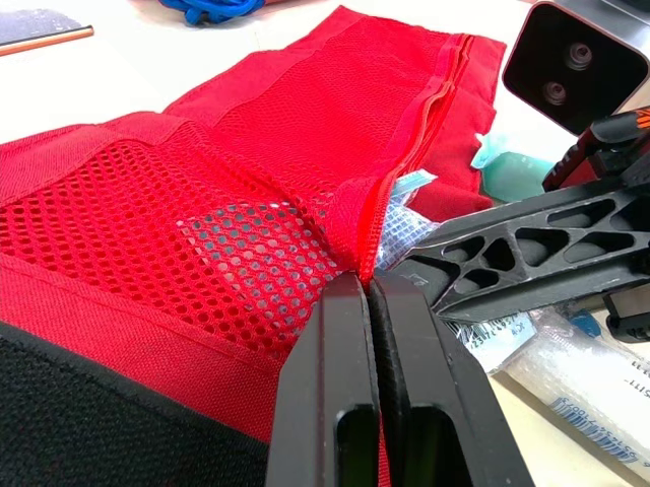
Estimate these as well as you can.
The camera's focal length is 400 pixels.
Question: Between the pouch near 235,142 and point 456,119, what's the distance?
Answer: Looks like 5.6in.

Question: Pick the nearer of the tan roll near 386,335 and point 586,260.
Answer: I don't see any tan roll in this image.

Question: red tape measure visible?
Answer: No.

